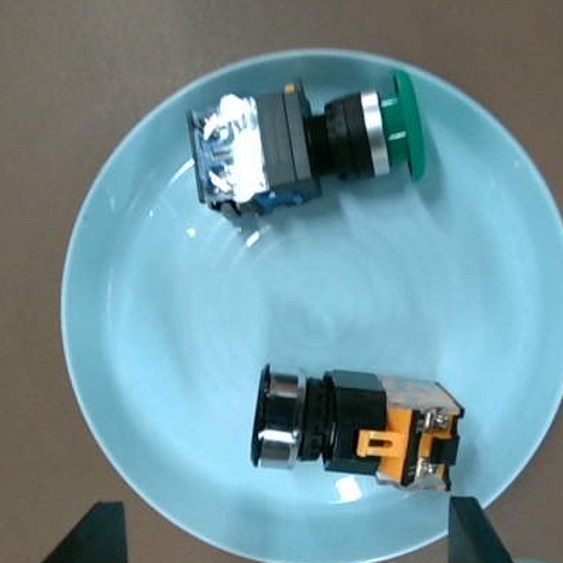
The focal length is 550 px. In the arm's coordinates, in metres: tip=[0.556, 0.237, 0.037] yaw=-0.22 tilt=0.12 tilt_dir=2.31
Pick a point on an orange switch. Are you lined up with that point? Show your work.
Orange switch: pixel (356, 431)
Spot straight below the gripper: (308, 465)
Offset right in the picture ≈ 0.020 m
Offset up in the picture ≈ 0.022 m
Picture right, in the arm's axes = (cos(yaw), sin(yaw)) = (cos(-0.22), sin(-0.22)) = (0.976, -0.218)
Picture up, in the arm's axes = (-sin(yaw), cos(yaw)) = (0.218, 0.976)
Move = offset right × picture right + offset up × picture up = 0.020 × (0.976, -0.218) + 0.022 × (0.218, 0.976) = (0.024, 0.017) m
Target = tip + move = (0.556, 0.237) + (0.024, 0.017) = (0.580, 0.254) m
Length of the move = √(0.024² + 0.017²) = 0.029 m
Lined up (within 0.02 m)? 0.029 ≥ 0.02, so no
